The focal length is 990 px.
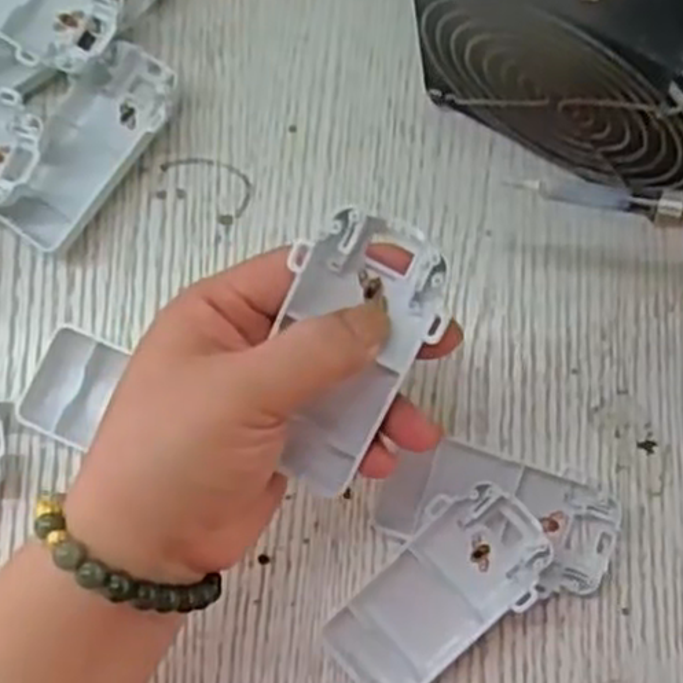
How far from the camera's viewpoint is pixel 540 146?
0.41 m

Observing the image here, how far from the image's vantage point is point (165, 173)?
0.44 m

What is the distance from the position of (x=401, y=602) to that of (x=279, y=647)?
56 mm

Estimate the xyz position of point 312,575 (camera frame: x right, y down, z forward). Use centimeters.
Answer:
(-1.2, 9.5, 40.4)

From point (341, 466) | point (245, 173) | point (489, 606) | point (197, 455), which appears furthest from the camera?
point (245, 173)

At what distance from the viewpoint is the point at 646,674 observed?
0.38 meters

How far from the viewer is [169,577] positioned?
0.32m

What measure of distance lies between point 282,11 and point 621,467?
24.6 cm

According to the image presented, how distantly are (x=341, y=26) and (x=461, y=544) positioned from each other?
9.03 inches

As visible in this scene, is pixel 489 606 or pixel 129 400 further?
pixel 489 606

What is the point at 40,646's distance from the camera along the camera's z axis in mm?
316

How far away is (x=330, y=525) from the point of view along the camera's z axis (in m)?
0.41

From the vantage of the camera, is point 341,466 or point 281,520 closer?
point 341,466

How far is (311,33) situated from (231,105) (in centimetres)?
4.7

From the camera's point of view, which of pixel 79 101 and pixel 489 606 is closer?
pixel 489 606

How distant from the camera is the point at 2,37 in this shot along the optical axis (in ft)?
1.44

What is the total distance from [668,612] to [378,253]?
189 millimetres

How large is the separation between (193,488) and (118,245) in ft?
0.56

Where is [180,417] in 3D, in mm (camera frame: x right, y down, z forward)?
(-47, 23, 299)

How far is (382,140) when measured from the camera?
16.96 inches

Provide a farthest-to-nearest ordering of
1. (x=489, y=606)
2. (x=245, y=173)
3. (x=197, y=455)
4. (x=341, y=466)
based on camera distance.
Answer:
(x=245, y=173) → (x=489, y=606) → (x=341, y=466) → (x=197, y=455)

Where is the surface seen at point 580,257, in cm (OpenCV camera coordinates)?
(10.0, -3.5, 40.9)

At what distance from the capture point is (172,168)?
0.44 metres
